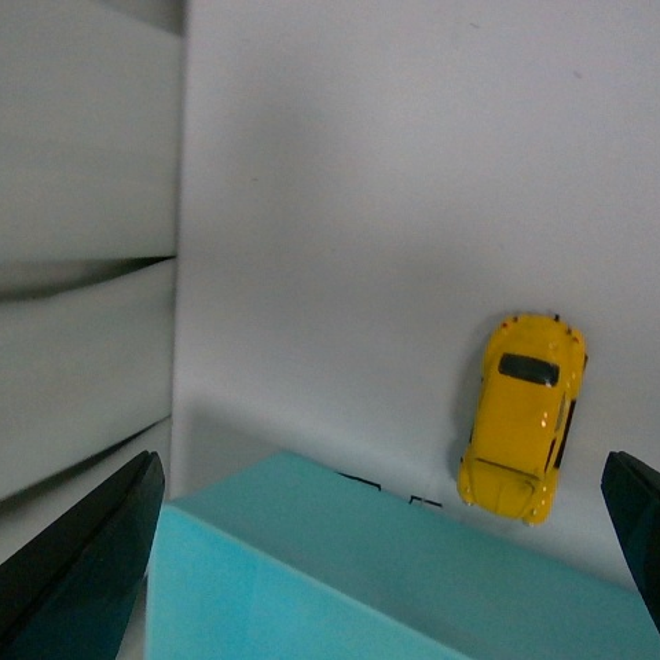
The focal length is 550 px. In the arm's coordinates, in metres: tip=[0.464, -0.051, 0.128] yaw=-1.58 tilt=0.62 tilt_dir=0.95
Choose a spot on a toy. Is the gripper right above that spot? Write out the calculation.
Toy: at (524, 417)
Where the gripper would land: (531, 327)
Gap right in the picture ~ 0.003 m
Gap up in the picture ~ -0.037 m
Picture right, in the arm's axes = (cos(yaw), sin(yaw)) = (cos(-1.58), sin(-1.58)) = (-0.009, -1.000)
Picture up, in the arm's axes = (-sin(yaw), cos(yaw)) = (1.000, -0.009)
Move = gap right * picture right + gap up * picture up = 0.003 * (-0.009, -1.000) + (-0.037) * (1.000, -0.009) = (-0.037, -0.003) m
Goal = tip + move = (0.464, -0.051) + (-0.037, -0.003) = (0.427, -0.054) m
Length of the move = sqrt((-0.037)**2 + (-0.003)**2) = 0.037 m
Lined up (within 0.02 m)? 0.037 >= 0.02, so no
